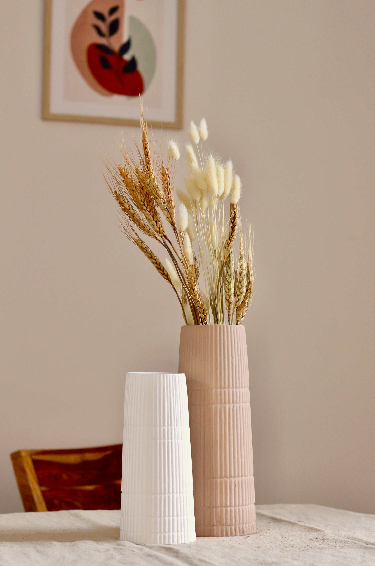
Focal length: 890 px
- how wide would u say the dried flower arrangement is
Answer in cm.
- 14.6 centimeters
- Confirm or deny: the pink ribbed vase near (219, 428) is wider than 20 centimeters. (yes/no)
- No
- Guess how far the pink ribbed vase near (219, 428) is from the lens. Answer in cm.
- 112.0 centimeters
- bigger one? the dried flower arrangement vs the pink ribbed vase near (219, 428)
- The dried flower arrangement
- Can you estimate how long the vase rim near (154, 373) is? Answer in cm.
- 7.0 centimeters
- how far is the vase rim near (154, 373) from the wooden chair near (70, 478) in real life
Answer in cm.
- 49.2 centimeters
